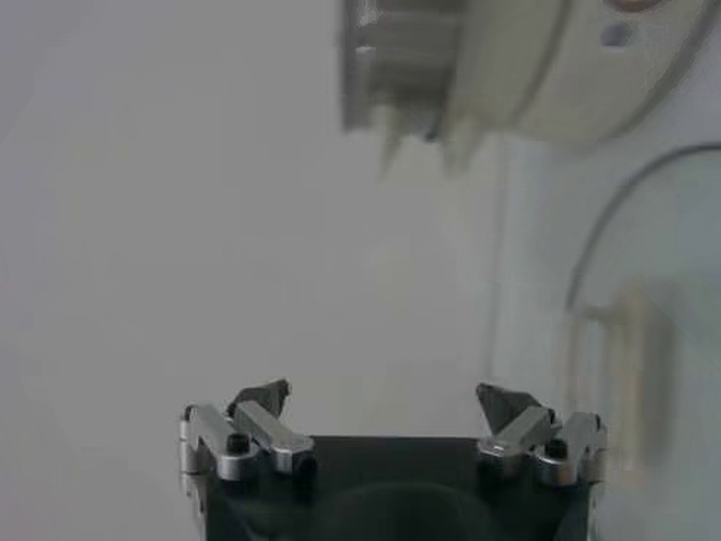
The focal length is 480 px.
Input: Depth ordering question: the surface at (x=244, y=250) in front of the surface at (x=655, y=22) relative to the camera? Answer yes or no.
Output: No
Input: ok so the surface at (x=301, y=122) and the surface at (x=638, y=357), which one is further away from the camera in this shot
Output: surface at (x=301, y=122)
Input: Is the camera more than 1 metre away from the surface at (x=128, y=291)? Answer yes or no.
Output: No
Input: For this photo, is the surface at (x=527, y=197) or the surface at (x=292, y=65) closer to the camera?
Output: surface at (x=527, y=197)
Input: Estimate, in the real 3D scene, the distance from the surface at (x=527, y=197) to the surface at (x=244, y=250). I need it in metres. Leave out the unit.
Output: 0.387
